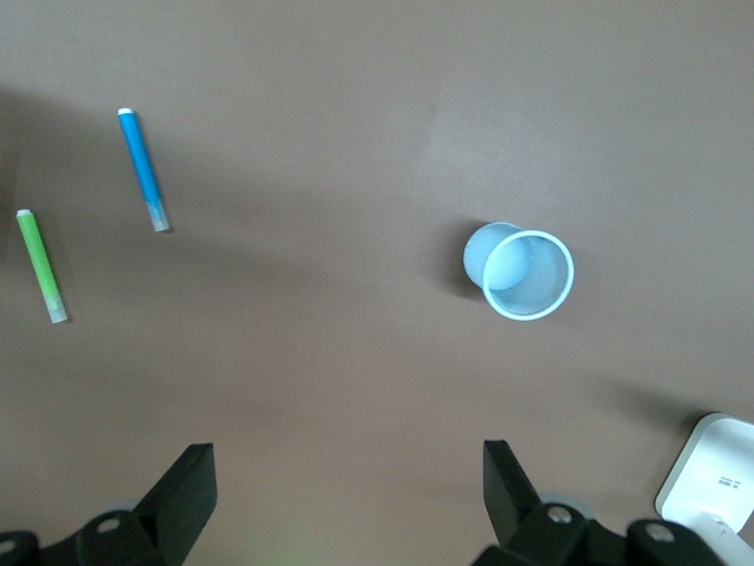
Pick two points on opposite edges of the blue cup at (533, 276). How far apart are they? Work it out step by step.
True size ≈ 12.2 cm
Edge pixels: (463, 259), (572, 286)
Apparent size = √((572 − 463)² + (286 − 259)²) = 112 px
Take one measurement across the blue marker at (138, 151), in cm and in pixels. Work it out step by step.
True size ≈ 13.0 cm
Edge pixels: (125, 108), (162, 230)
Apparent size = √((162 − 125)² + (230 − 108)²) = 127 px
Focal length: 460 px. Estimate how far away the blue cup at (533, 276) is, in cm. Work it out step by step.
Depth = focal length × true size / apparent size = 460 × 12.2 / 112 = 50.1 cm
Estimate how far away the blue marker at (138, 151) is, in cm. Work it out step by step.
Depth = focal length × true size / apparent size = 460 × 13.0 / 127 = 47.1 cm
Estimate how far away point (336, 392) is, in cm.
56.8
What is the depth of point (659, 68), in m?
0.478
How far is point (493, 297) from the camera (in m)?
0.456
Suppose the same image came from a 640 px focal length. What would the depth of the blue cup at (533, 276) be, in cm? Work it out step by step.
Depth = focal length × true size / apparent size = 640 × 12.2 / 112 = 69.7 cm
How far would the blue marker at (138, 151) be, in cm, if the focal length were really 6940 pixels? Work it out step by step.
Depth = focal length × true size / apparent size = 6940 × 13.0 / 127 = 710.4 cm
